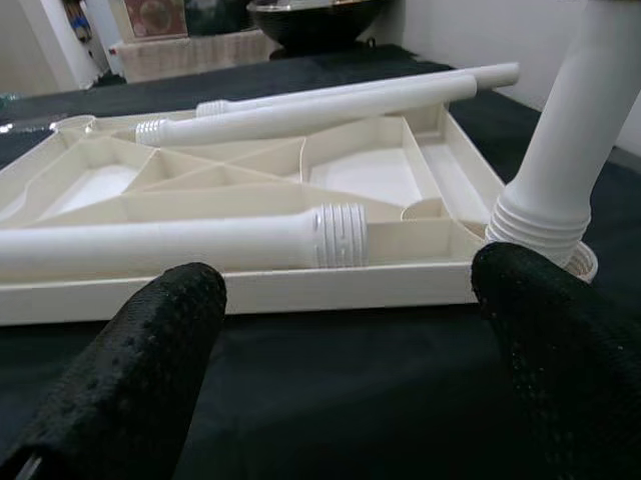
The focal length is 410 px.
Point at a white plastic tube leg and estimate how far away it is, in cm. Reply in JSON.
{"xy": [542, 210], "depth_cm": 21.7}
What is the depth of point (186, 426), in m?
0.076
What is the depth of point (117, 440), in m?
0.056
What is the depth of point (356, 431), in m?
0.203
